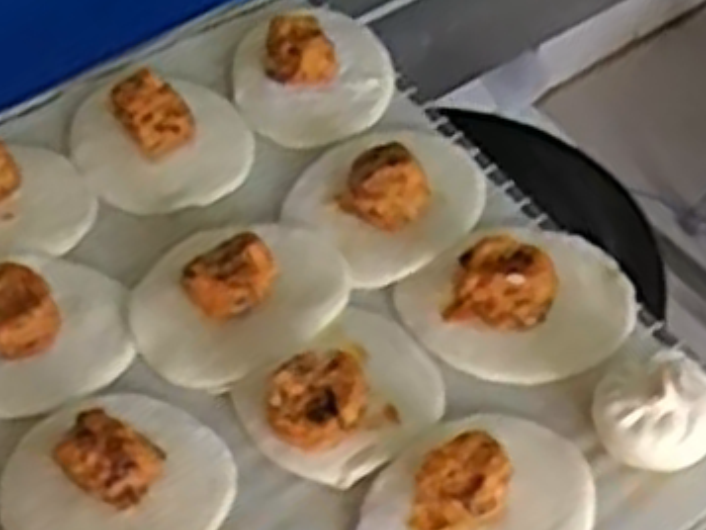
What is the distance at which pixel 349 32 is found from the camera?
0.77 metres

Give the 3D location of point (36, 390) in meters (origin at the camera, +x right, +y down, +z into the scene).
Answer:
(-0.142, 0.057, 0.630)

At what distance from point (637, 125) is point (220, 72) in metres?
1.44

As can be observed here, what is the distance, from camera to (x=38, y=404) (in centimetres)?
62.8

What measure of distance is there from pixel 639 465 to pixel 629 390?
1.28 inches

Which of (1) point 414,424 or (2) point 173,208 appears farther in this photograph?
(2) point 173,208

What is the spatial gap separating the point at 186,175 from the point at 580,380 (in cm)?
22.5

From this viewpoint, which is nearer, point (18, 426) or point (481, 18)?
point (18, 426)

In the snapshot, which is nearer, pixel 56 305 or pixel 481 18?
pixel 56 305

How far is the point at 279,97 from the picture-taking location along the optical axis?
740 millimetres

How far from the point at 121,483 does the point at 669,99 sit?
166.0 centimetres

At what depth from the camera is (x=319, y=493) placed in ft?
1.96

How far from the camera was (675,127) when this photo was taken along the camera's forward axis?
2.12 meters

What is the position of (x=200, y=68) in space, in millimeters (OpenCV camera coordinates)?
(-83, -108, 770)

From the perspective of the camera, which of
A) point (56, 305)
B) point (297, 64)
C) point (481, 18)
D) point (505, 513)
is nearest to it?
point (505, 513)

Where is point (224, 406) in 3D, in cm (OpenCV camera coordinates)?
(-5.8, 6.4, 62.6)

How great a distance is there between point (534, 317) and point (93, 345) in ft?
0.67

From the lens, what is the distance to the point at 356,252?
2.209 ft

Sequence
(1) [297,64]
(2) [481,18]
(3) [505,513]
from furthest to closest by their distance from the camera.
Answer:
(2) [481,18], (1) [297,64], (3) [505,513]

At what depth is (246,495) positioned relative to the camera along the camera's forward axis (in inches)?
23.59

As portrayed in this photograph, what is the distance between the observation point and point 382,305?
66.4 cm

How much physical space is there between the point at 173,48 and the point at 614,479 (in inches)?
13.78

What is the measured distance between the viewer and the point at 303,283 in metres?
0.66
